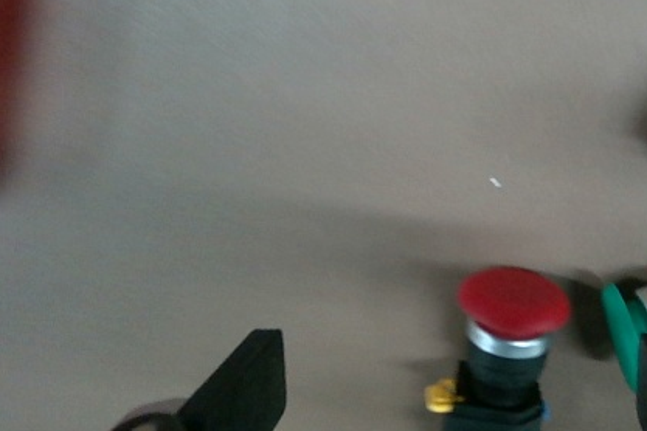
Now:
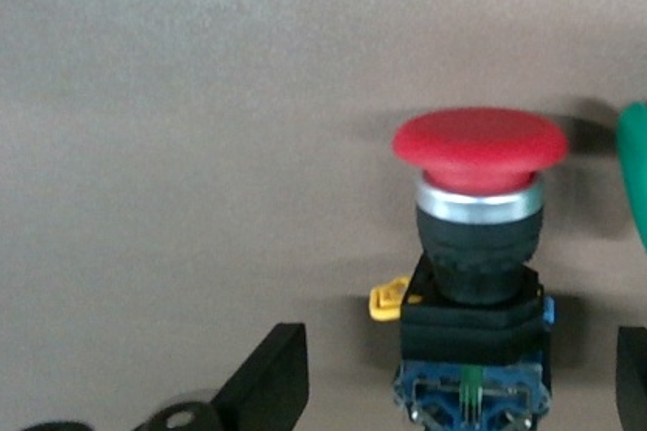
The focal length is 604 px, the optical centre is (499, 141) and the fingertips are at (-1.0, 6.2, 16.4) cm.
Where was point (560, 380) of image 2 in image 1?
out of view
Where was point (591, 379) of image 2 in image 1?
out of view
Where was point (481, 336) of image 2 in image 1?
[501, 428]
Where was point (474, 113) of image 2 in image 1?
[508, 278]
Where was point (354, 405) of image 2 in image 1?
out of view
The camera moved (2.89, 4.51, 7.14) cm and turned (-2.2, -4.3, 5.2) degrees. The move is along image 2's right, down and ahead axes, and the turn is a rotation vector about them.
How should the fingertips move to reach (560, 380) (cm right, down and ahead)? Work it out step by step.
In image 1: out of view, so can't triangulate
Estimated depth: about 16.8 cm
Right of the camera = (x - centre x) * depth / focal length = (560 - 499) * 16.8 / 604 = 1.7 cm
Down from the camera = (y - centre y) * depth / focal length = (380 - 141) * 16.8 / 604 = 6.6 cm
Offset = (right, down, depth) - fingertips = (1.7, 6.6, 16.8) - (-1.0, 6.2, 16.4) = (2.7, 0.4, 0.4) cm
Would closing now pinch that exact spot? maybe
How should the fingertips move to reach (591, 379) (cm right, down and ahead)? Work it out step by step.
In image 1: out of view, so can't triangulate
Estimated depth: about 16.7 cm
Right of the camera = (x - centre x) * depth / focal length = (591 - 499) * 16.7 / 604 = 2.5 cm
Down from the camera = (y - centre y) * depth / focal length = (379 - 141) * 16.7 / 604 = 6.6 cm
Offset = (right, down, depth) - fingertips = (2.5, 6.6, 16.7) - (-1.0, 6.2, 16.4) = (3.5, 0.4, 0.3) cm
Would closing now pinch that exact spot? maybe
